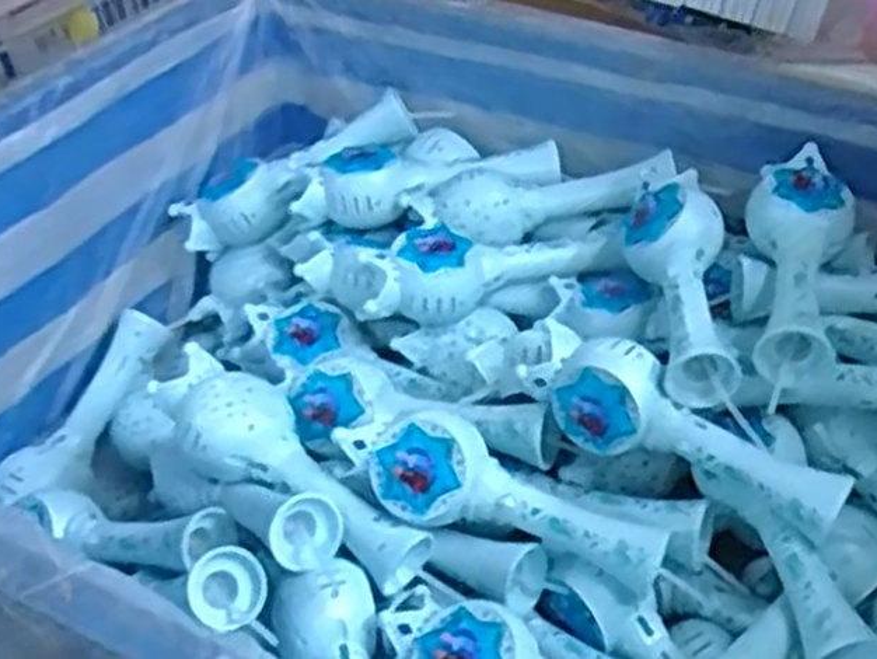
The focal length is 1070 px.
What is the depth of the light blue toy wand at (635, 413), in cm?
71.8
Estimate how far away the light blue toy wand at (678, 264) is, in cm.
78.8
